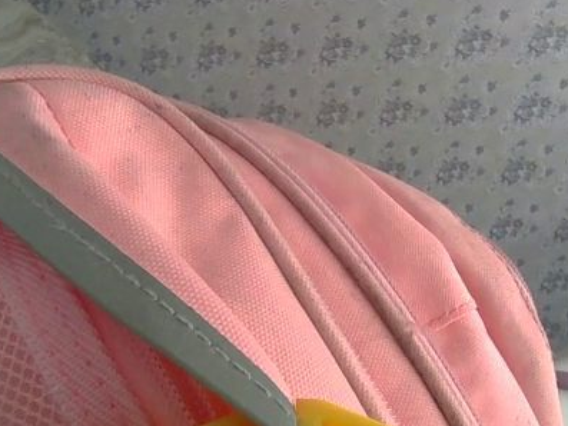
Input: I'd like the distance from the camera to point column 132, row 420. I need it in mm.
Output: 98
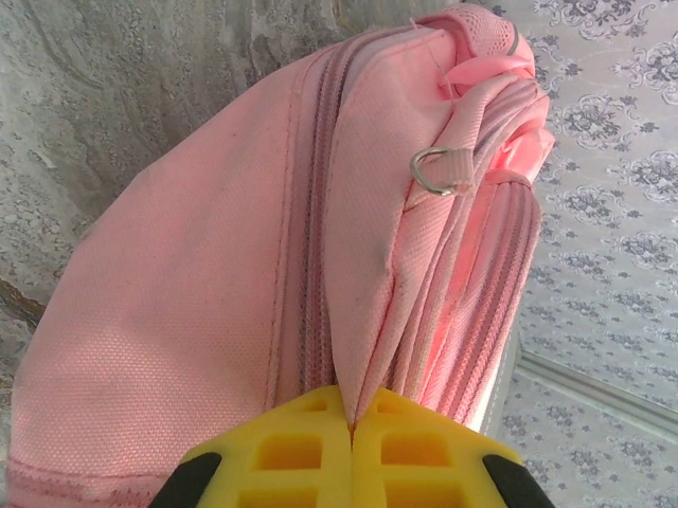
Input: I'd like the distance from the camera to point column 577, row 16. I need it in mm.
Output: 333
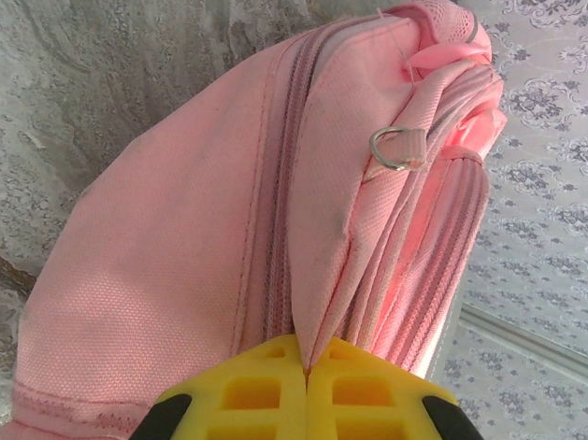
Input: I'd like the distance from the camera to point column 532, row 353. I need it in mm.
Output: 763
